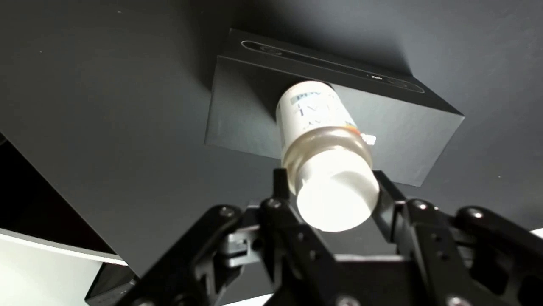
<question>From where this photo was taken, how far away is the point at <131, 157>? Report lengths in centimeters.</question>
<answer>38.3 cm</answer>
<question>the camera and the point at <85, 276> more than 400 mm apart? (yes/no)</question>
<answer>yes</answer>
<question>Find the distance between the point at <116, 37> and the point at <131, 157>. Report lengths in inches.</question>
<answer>5.6 in</answer>
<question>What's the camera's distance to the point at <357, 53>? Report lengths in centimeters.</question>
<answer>32.5 cm</answer>
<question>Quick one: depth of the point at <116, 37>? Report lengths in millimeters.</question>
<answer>306 mm</answer>
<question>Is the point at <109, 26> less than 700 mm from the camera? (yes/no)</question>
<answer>yes</answer>
